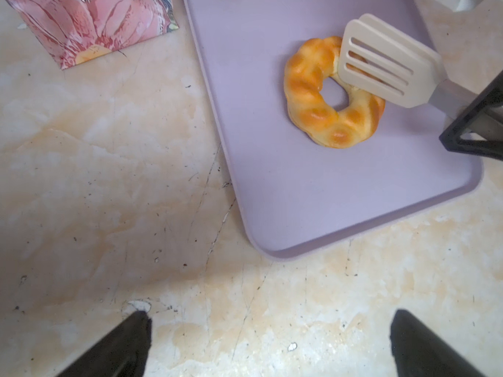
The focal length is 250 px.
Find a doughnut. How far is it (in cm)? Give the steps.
Position in the image: (309, 93)
Edges: (296, 51), (360, 142)
Apparent size = √((360 - 296)² + (142 - 51)²) = 111 px
Actual size ≈ 10.1 cm
Depth = focal length · actual size / apparent size = 250 · 10.1 / 111 = 22.7 cm
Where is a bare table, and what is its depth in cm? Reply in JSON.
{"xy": [26, 196], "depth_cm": 19.1}
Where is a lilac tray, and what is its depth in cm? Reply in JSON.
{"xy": [313, 196], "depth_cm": 23.5}
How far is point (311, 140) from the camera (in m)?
0.25
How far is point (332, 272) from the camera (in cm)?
22.6
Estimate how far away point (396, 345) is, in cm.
8.9
